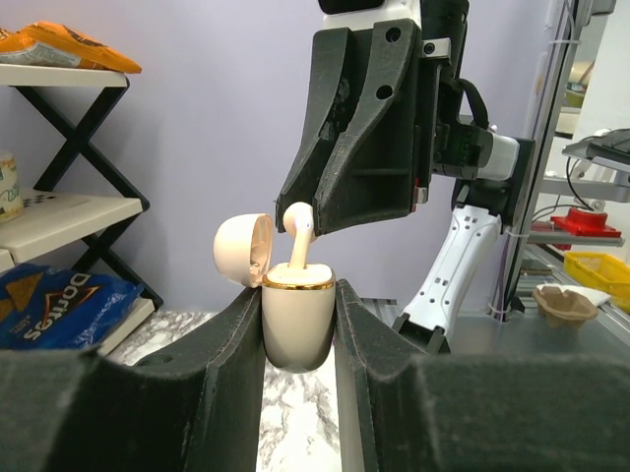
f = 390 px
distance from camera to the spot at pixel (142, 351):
64 centimeters
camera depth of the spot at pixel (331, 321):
11 centimeters
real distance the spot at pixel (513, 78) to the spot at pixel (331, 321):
70 centimeters
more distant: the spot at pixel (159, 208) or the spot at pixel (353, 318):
The spot at pixel (159, 208)
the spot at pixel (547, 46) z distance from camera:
62 centimeters
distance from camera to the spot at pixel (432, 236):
76 centimeters
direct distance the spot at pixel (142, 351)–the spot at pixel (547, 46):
84 centimeters
